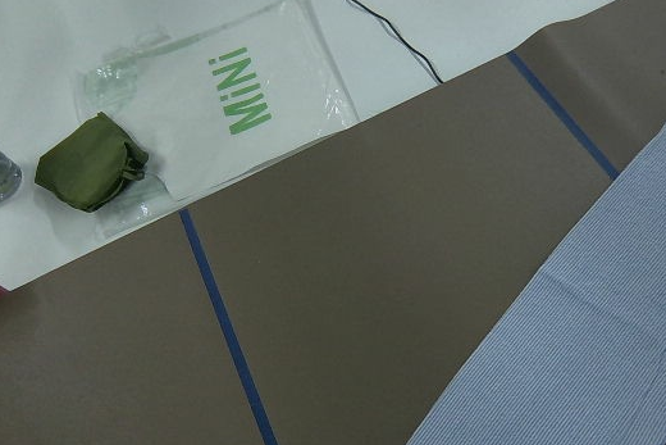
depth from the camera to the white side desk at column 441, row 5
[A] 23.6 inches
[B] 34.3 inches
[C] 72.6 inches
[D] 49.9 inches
B
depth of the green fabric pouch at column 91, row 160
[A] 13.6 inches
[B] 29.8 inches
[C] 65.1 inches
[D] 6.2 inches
B
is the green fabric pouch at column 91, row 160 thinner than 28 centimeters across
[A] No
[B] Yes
B
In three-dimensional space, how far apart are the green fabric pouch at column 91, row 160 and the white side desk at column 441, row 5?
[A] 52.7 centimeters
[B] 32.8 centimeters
A
